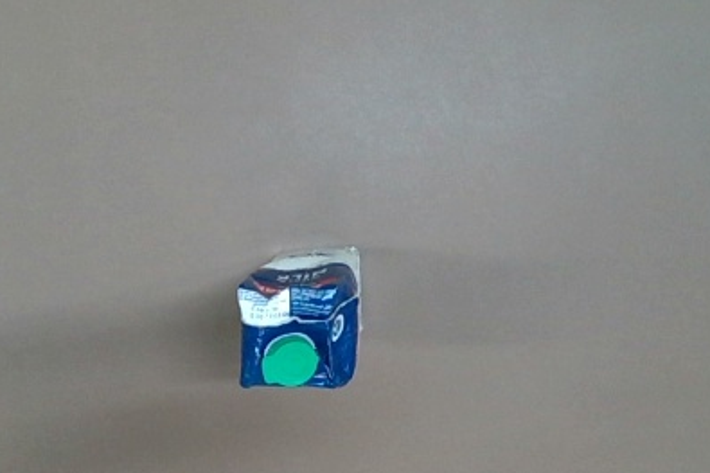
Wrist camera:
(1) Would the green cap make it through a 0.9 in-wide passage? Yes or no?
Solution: No
